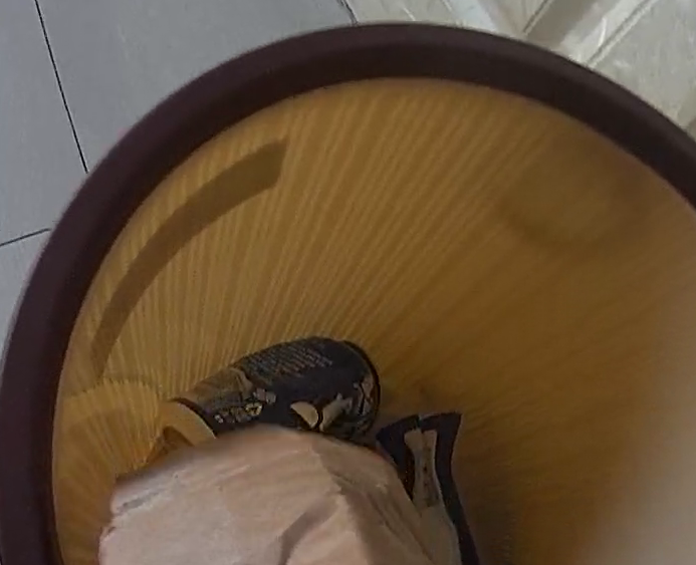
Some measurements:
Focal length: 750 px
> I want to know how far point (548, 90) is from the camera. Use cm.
Maybe 22.5 centimetres.
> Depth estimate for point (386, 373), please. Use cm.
Close to 39.7 centimetres.
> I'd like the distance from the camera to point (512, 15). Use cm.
Looks like 36.8 centimetres.
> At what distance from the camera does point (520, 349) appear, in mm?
Somewhere near 331 millimetres.
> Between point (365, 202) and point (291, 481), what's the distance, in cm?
About 18.5 centimetres, straight-line.
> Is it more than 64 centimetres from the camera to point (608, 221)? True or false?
false
